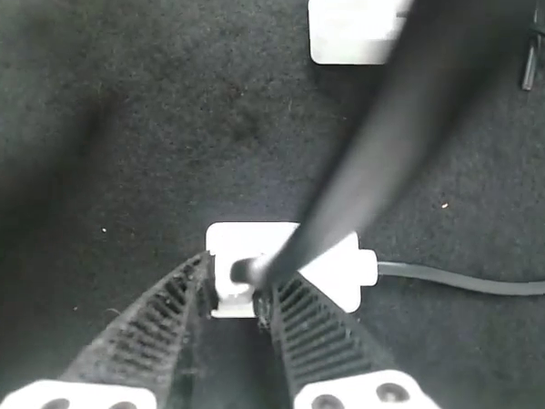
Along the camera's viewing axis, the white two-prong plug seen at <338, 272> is 13.4 centimeters out.
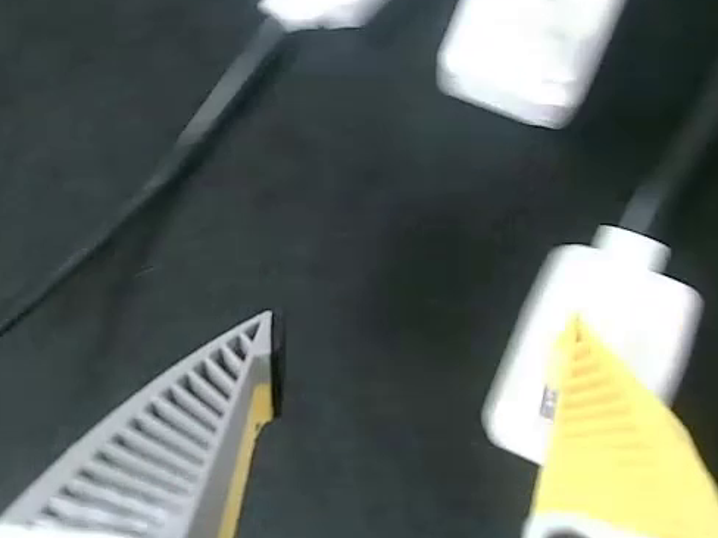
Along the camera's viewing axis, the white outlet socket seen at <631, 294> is 16.4 centimeters out.
